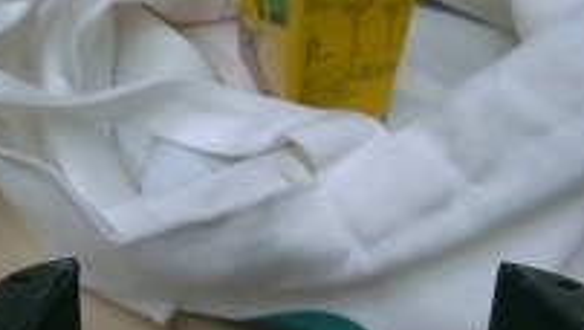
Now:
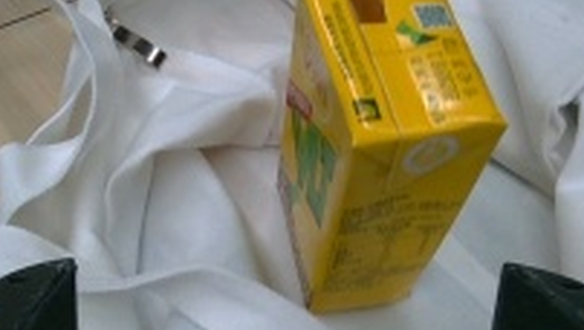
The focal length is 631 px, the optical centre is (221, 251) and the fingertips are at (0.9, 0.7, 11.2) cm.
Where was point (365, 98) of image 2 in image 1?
out of view
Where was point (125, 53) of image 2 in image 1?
out of view
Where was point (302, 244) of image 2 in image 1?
[272, 75]
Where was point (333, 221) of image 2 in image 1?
out of view
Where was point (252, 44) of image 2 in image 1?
out of view
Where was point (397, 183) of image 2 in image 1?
out of view
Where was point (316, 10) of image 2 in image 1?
out of view
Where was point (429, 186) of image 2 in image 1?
out of view
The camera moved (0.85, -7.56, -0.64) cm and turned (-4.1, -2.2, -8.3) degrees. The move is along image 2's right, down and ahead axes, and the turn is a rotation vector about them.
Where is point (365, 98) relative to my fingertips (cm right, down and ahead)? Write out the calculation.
Same point in image 1: out of view, so can't triangulate
Depth ≈ 15.8 cm
Right of the camera = (x − centre x) × depth ÷ focal length = (365 − 221) × 15.8 ÷ 631 = 3.6 cm
Down from the camera = (y − centre y) × depth ÷ focal length = (98 − 251) × 15.8 ÷ 631 = -3.8 cm
From the fingertips = (right, down, depth) − fingertips = (3.6, -3.8, 15.8) − (0.9, 0.7, 11.2) = (2.7, -4.5, 4.6) cm
Between the fingers? no
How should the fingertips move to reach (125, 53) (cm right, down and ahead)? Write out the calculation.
Same point in image 1: out of view, so can't triangulate
Depth ≈ 27.8 cm
Right of the camera = (x − centre x) × depth ÷ focal length = (125 − 221) × 27.8 ÷ 631 = -4.2 cm
Down from the camera = (y − centre y) × depth ÷ focal length = (53 − 251) × 27.8 ÷ 631 = -8.7 cm
From the fingertips = (right, down, depth) − fingertips = (-4.2, -8.7, 27.8) − (0.9, 0.7, 11.2) = (-5.1, -9.4, 16.6) cm
Between the fingers? no
